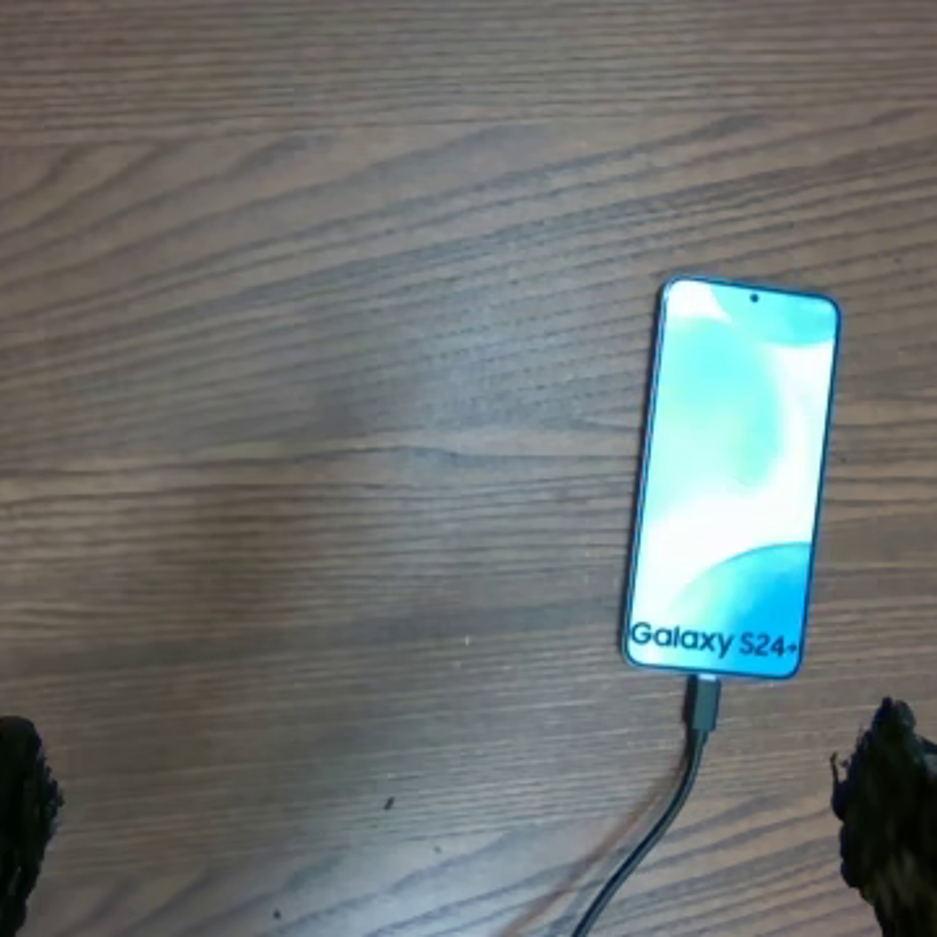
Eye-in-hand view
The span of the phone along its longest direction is 156 millimetres.
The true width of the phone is 74 millimetres.
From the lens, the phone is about 340 millimetres away.
